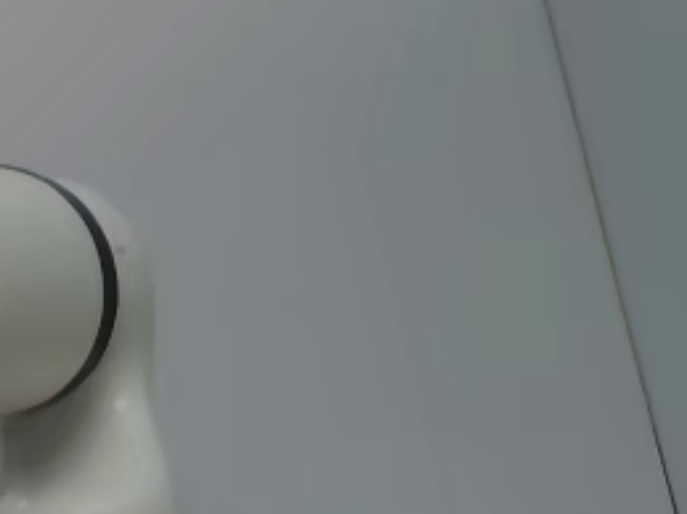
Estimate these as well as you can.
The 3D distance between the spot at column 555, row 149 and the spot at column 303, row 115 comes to 5.9 inches.
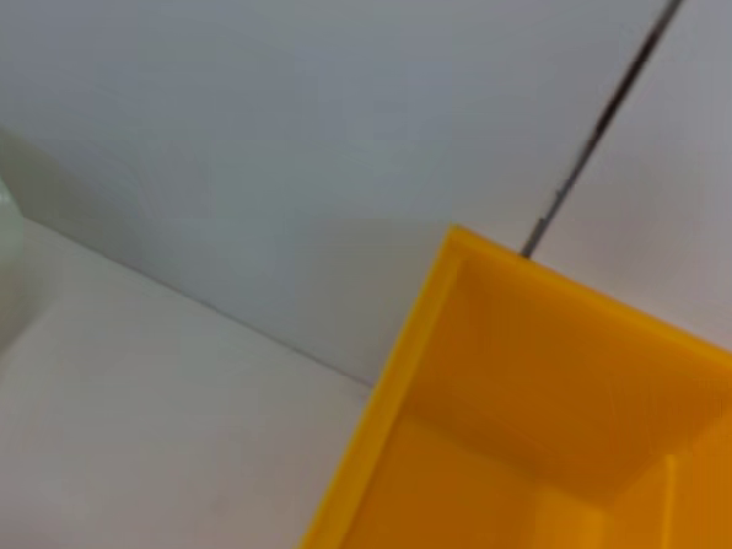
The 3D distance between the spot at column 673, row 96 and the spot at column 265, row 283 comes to 7.7 inches.
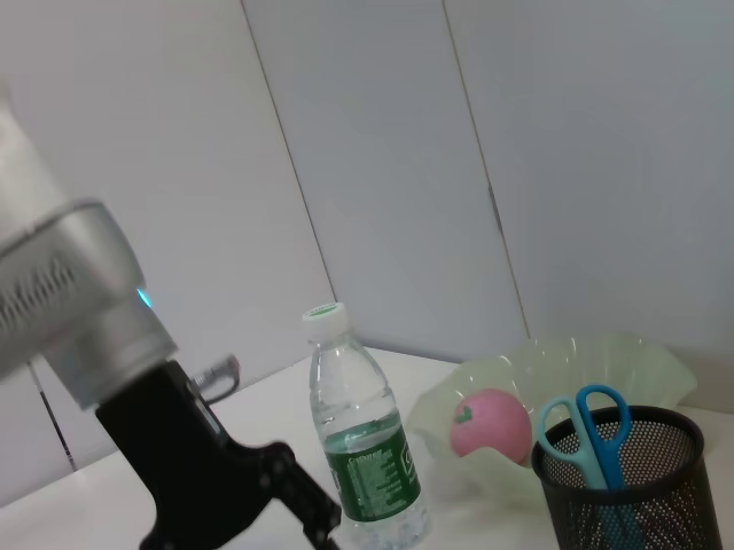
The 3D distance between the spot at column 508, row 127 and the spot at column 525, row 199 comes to 2.6 inches.
